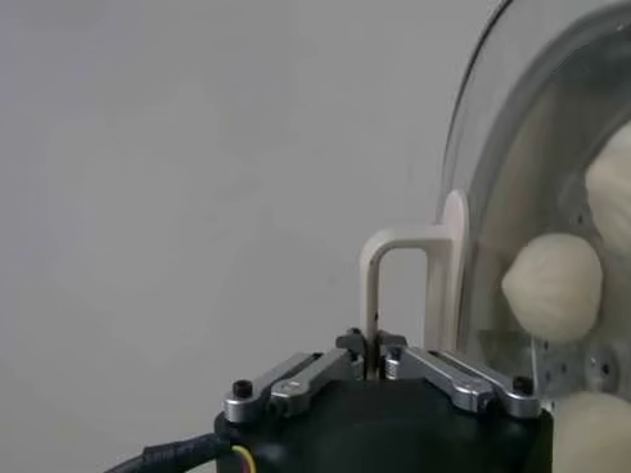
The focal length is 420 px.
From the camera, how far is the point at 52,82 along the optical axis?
516mm

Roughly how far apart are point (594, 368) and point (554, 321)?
0.040 m

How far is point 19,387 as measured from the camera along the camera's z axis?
1.967 ft

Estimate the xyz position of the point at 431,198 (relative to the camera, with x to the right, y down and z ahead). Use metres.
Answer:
(0.143, -0.047, 0.512)

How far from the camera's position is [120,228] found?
547 mm

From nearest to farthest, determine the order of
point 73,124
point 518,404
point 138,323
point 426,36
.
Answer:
point 518,404 < point 426,36 < point 73,124 < point 138,323

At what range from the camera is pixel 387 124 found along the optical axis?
50.0 cm

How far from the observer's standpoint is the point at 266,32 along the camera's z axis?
489mm

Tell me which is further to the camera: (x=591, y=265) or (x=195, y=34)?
(x=195, y=34)

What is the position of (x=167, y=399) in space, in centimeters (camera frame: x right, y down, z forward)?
(-20.1, 22.2, 58.8)

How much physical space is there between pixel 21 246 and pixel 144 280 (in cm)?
16.1

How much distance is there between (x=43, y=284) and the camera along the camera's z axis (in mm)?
569

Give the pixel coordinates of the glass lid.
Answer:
(536, 167)

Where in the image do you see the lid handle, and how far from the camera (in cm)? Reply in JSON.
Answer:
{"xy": [401, 278], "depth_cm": 53.3}

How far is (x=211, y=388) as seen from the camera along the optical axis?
1.905 ft

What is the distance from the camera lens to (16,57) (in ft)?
1.678

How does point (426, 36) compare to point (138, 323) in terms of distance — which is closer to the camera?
point (426, 36)

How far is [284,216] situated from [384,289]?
0.517 ft

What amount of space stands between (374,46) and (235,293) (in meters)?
0.345
